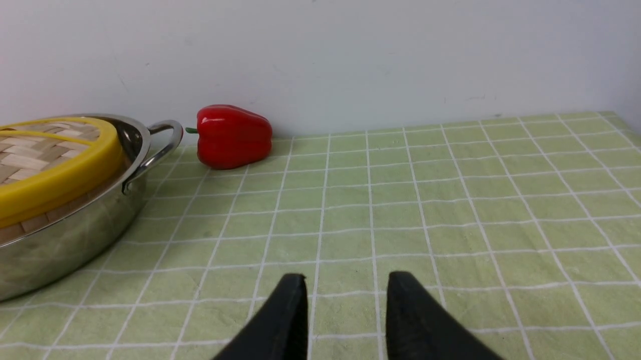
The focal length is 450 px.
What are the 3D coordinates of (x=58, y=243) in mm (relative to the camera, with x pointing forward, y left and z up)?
(355, 211, -43)

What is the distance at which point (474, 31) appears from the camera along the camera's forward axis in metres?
0.493

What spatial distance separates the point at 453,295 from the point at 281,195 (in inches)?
8.24

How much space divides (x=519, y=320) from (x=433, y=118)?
0.314m

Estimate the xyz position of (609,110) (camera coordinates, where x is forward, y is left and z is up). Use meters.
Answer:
(0.537, -0.328, 0.092)

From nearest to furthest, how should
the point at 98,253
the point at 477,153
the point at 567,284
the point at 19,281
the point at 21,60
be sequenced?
1. the point at 567,284
2. the point at 19,281
3. the point at 98,253
4. the point at 477,153
5. the point at 21,60

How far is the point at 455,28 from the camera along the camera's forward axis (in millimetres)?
492

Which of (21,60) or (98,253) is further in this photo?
(21,60)

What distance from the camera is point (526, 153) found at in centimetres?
47.1

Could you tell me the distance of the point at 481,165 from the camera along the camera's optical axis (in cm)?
46.3

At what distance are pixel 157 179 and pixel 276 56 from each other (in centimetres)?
19.6

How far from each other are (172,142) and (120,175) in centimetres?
5.8

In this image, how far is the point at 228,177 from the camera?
510 millimetres

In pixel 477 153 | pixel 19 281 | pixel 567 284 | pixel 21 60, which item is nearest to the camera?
pixel 567 284

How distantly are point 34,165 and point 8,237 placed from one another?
70 mm

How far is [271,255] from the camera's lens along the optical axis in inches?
15.08

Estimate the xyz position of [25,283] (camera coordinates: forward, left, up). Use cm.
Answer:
(35.8, 23.9, -7.5)

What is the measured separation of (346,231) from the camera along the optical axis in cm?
39.9

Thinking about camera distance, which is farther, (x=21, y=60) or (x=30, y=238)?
(x=21, y=60)

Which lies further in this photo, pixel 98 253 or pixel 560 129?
pixel 560 129

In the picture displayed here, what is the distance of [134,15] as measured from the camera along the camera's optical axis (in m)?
0.503

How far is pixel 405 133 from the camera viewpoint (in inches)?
21.62

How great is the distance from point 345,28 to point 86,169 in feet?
0.971
